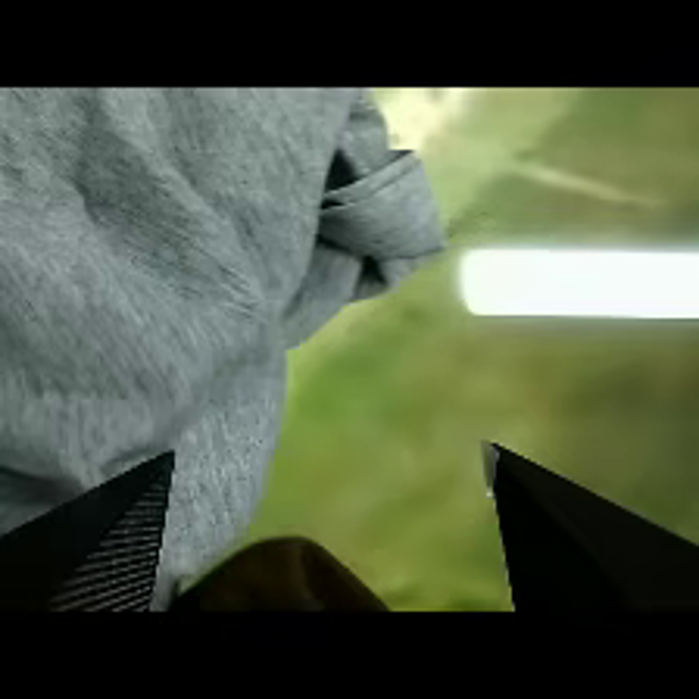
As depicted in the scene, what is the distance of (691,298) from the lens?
0.24 meters
